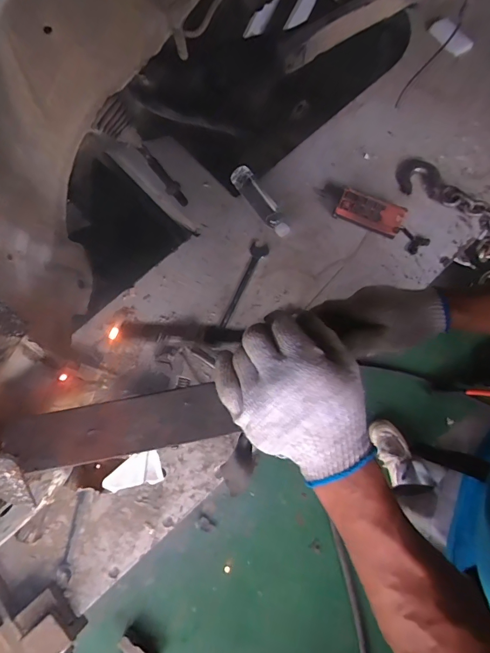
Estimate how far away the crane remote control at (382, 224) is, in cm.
94.6
